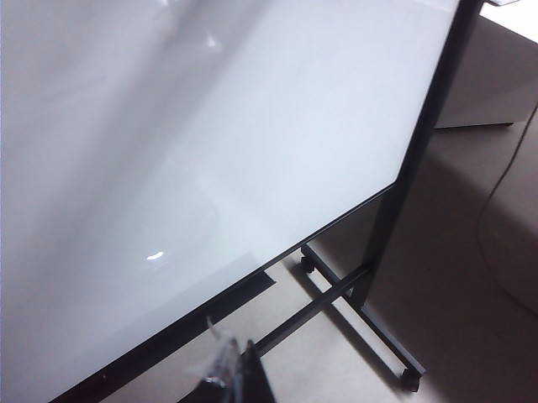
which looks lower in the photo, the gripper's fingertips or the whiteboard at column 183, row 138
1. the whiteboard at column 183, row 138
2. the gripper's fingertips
2
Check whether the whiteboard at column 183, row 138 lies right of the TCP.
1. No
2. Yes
1
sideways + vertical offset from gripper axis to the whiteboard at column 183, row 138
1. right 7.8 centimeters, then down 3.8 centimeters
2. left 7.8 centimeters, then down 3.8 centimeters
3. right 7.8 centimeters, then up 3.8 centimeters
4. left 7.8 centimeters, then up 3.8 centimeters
2
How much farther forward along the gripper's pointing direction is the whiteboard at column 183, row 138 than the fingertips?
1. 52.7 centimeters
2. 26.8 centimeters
2
